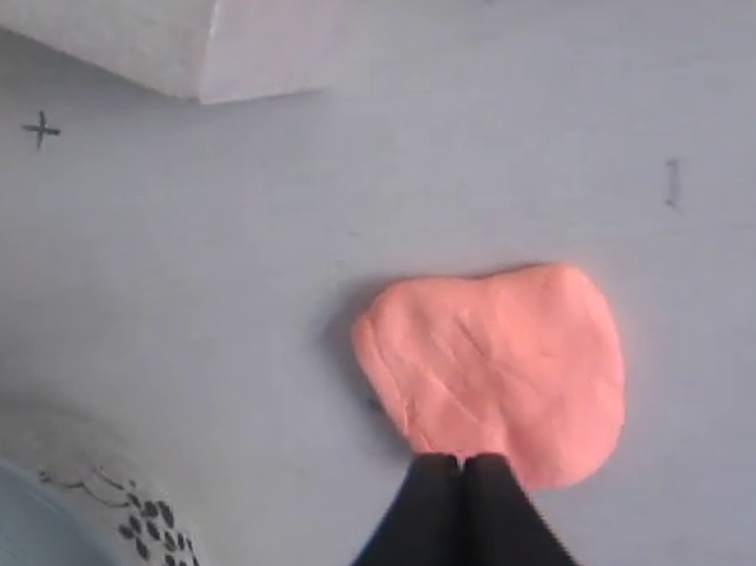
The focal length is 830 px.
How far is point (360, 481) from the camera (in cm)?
22.0
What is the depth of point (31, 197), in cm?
22.1
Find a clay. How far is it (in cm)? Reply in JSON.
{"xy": [494, 365], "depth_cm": 18.9}
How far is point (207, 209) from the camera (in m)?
0.210
